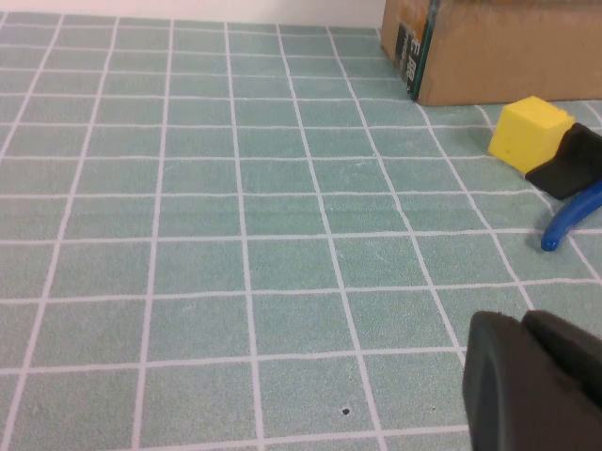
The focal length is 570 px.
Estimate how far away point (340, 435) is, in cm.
23.7
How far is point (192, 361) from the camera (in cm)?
26.2
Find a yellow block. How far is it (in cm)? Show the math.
Location: (531, 126)
Endpoints: (500, 116), (557, 150)
Size in pixels = sqrt((557 - 500)^2 + (150 - 116)^2) = 66 px
True size ≈ 4.4 cm
Distance from the camera = focal length * true size / size in pixels = 570 * 4.4 / 66 = 38.0 cm
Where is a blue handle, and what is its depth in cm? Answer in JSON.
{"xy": [586, 202], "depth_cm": 35.1}
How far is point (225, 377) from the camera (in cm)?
25.6
